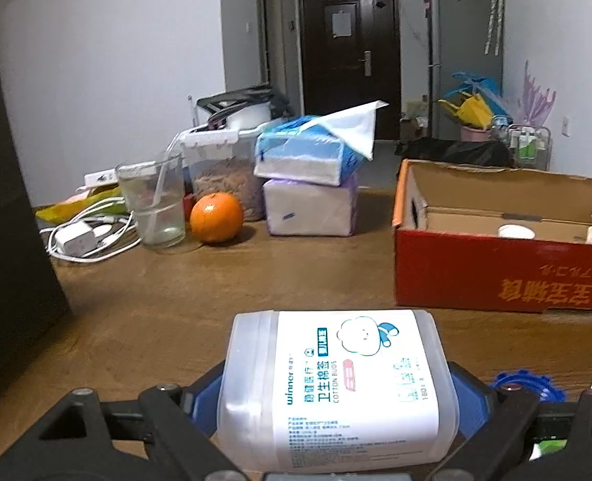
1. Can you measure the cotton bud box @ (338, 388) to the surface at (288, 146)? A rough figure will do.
34 cm
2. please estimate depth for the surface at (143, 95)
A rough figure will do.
263 cm
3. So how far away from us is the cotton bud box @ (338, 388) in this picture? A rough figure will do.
12 cm
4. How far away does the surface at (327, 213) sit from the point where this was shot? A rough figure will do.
44 cm
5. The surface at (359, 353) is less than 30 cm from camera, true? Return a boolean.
True
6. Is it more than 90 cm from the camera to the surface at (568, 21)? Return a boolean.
True
